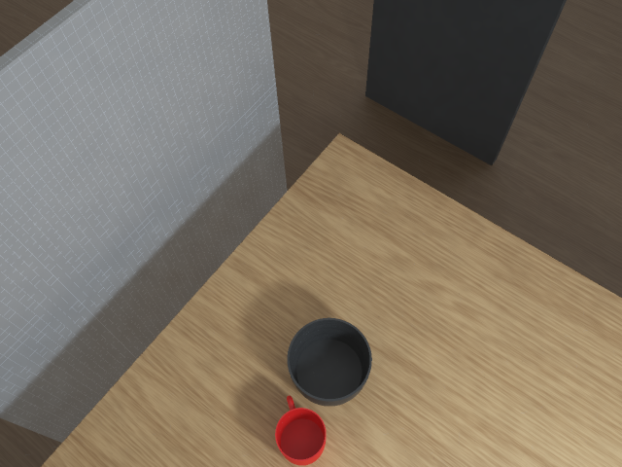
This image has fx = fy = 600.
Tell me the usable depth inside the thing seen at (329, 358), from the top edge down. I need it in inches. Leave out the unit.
3.4
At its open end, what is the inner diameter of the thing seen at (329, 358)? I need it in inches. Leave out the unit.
5.6
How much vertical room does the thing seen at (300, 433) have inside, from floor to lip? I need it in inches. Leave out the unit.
3.0
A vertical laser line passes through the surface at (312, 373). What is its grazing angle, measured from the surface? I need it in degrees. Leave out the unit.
90
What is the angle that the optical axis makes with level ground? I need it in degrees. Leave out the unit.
62
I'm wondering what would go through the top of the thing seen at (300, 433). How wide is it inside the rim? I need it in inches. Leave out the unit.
3.2
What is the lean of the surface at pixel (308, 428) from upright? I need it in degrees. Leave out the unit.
90
